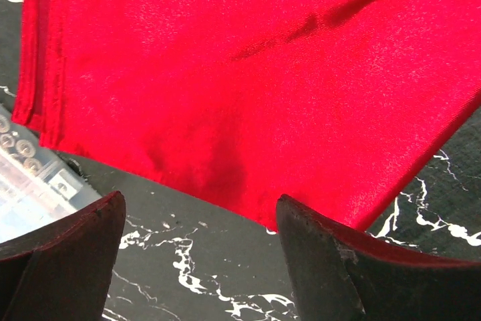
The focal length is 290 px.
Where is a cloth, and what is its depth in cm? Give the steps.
Position in the image: (251, 100)
Edges: (13, 115), (469, 115)
Size in the image = 469 - 13 = 456 px
Physical size ≈ 26.8 cm
Distance = focal length × physical size / size in the image = 290 × 26.8 / 456 = 17.0 cm
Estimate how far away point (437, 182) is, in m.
0.178
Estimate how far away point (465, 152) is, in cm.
16.7
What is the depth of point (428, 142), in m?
0.164
